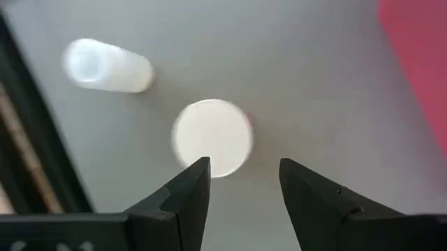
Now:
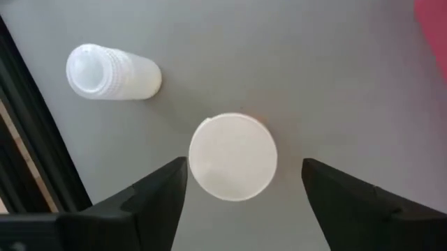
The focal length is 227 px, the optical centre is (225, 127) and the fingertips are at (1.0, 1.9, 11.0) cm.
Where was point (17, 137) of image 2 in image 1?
[17, 128]
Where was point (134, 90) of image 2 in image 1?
[128, 83]
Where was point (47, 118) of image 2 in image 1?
[47, 110]
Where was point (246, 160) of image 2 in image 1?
[224, 142]
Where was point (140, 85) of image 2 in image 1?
[134, 78]
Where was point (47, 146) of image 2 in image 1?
[45, 138]
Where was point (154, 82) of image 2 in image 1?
[147, 77]
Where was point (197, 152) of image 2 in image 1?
[181, 136]
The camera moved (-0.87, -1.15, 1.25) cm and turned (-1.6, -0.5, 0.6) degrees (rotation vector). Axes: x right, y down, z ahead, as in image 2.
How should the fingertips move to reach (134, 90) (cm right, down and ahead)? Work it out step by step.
In image 1: (128, 83)
Lens distortion: small, but the shift is too small to rely on once the turn is undone
Depth ≈ 15.4 cm
Right of the camera = (x - centre x) * depth / focal length = (134 - 225) * 15.4 / 227 = -6.2 cm
Down from the camera = (y - centre y) * depth / focal length = (90 - 127) * 15.4 / 227 = -2.5 cm
From the fingertips = (right, down, depth) - fingertips = (-6.2, -2.5, 15.4) - (1.0, 1.9, 11.0) = (-7.2, -4.4, 4.4) cm
Between the fingers? no
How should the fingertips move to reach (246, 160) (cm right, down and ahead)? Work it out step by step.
In image 1: (224, 142)
Lens distortion: small
With the camera's turn undone = (224, 142) rotated by (1.6, 0.5, -0.6) degrees = (226, 136)
Shift in y = 136 - 160 = -24 px
Pixels from centre = 136 - 127 = 9 px
Depth = (focal length * move down - pixels from centre * move ahead) / shift = (227 * (-1.15) - 9 * 1.25) / (-24) = (-261.05 - 11.25) / (-24) = -272.3 / (-24) = 11.3 cm
Right of the camera = (x - centre x) * depth / focal length = (246 - 225) * 11.3 / 227 = 1.0 cm
Down from the camera = (y - centre y) * depth / focal length = (160 - 127) * 11.3 / 227 = 1.6 cm
From the fingertips = (right, down, depth) - fingertips = (1.0, 1.6, 11.3) - (1.0, 1.9, 11.0) = (0.0, -0.3, 0.3) cm
Between the fingers? yes
